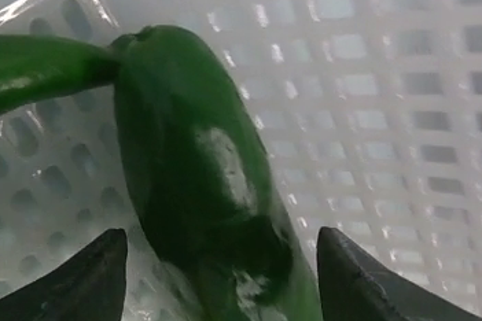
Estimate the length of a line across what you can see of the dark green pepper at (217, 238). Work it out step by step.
Actual size ≈ 3.3 cm
Opposite edges: (159, 260), (285, 213)
Apparent size = √((285 − 159)² + (260 − 213)²) = 134 px
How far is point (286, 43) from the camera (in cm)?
12.1
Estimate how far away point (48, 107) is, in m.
0.129
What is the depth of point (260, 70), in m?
0.132
